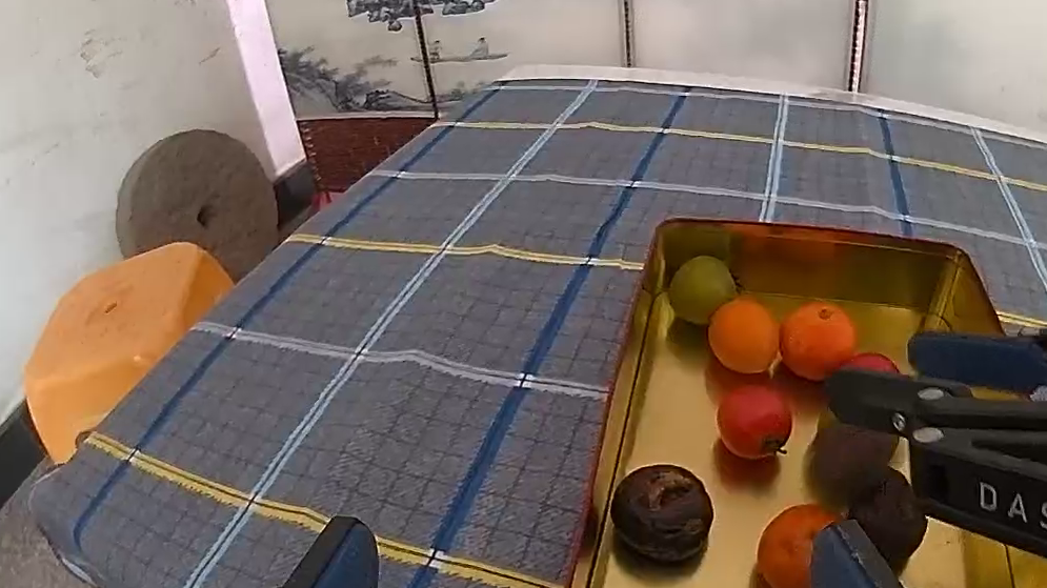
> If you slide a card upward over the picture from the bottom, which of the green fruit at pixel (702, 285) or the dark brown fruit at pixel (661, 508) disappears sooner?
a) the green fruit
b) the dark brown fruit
b
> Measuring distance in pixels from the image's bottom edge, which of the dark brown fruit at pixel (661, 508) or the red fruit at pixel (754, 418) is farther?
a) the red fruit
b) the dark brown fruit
a
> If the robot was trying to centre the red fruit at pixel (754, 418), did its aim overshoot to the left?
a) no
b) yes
b
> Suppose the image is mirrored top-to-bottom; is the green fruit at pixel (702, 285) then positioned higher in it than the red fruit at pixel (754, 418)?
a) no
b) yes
a
